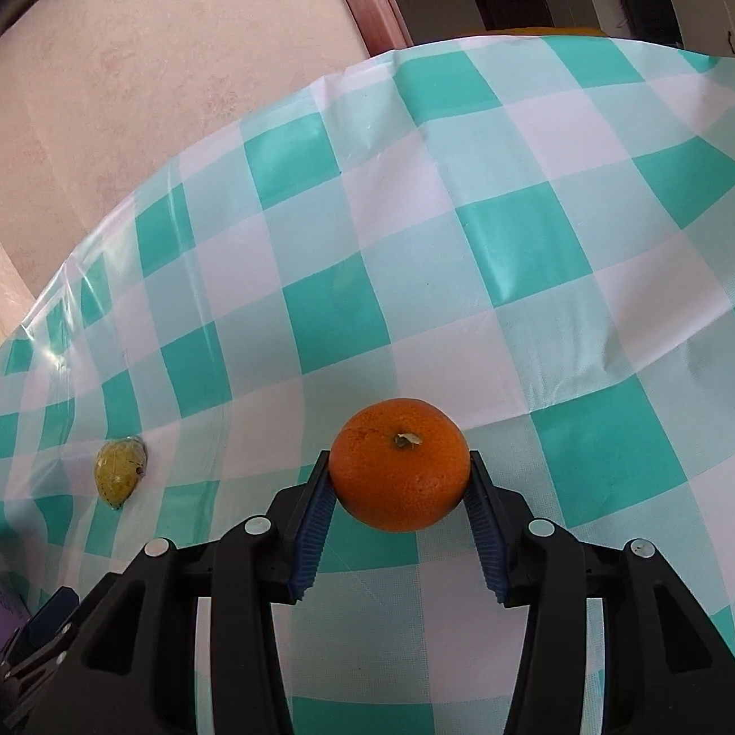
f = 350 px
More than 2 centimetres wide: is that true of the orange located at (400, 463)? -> yes
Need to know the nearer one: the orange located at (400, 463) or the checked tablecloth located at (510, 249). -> The orange is closer.
